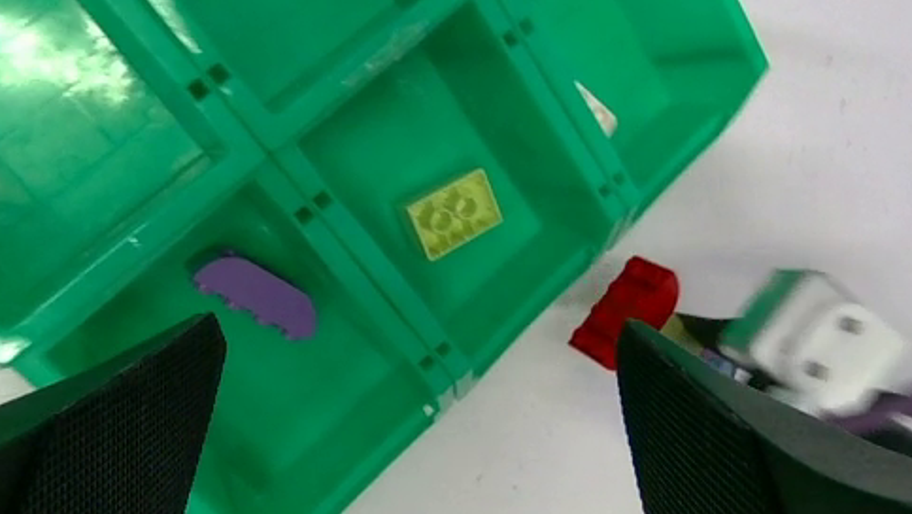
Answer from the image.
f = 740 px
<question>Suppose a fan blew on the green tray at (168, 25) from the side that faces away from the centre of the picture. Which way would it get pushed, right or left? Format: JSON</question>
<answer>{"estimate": "right"}</answer>
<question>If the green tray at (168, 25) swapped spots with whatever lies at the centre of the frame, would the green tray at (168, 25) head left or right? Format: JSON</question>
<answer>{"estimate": "right"}</answer>
